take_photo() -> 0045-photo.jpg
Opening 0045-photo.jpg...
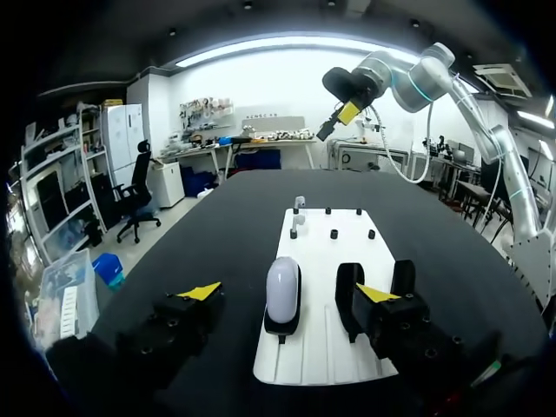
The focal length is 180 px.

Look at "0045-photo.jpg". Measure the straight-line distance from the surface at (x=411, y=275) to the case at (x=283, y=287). My estimate is 0.13 metres.
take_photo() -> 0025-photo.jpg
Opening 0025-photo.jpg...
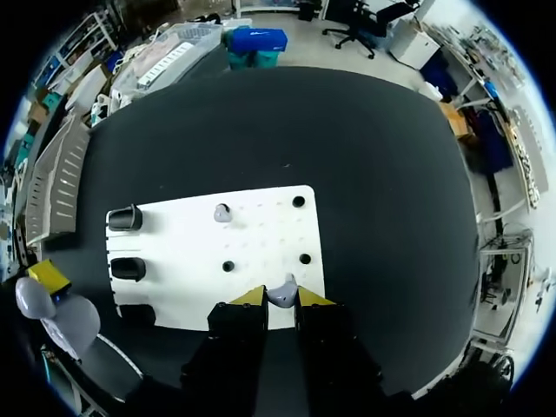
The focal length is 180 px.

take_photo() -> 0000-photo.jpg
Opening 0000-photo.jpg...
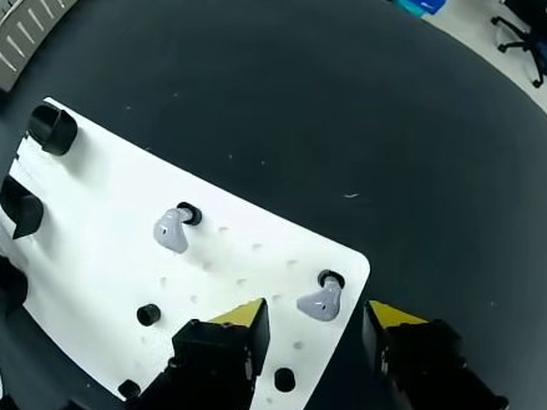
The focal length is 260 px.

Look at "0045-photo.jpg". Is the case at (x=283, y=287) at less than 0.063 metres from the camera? no
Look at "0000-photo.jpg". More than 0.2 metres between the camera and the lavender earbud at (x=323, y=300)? no
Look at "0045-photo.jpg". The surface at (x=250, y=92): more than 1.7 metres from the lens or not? yes
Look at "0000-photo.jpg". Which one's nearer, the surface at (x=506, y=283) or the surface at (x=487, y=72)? Should be the surface at (x=506, y=283).
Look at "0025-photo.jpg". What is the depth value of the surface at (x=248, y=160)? That's 0.21 metres.
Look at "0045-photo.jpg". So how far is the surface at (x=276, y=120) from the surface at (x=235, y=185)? Close to 2.63 metres.
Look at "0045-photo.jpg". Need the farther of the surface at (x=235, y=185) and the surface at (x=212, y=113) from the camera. Probably the surface at (x=212, y=113).
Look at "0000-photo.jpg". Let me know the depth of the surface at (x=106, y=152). About 0.15 metres from the camera.
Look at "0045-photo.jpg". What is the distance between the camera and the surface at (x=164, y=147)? 2.71 metres, roughly.
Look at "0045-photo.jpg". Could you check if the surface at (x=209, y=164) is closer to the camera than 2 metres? no
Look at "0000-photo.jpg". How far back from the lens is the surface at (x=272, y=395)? 0.12 metres, roughly.
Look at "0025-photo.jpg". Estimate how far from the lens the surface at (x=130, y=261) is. Around 0.15 metres.
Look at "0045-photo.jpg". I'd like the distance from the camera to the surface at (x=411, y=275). Depth: 0.15 metres.
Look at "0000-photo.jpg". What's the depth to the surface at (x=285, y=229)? It's about 0.14 metres away.
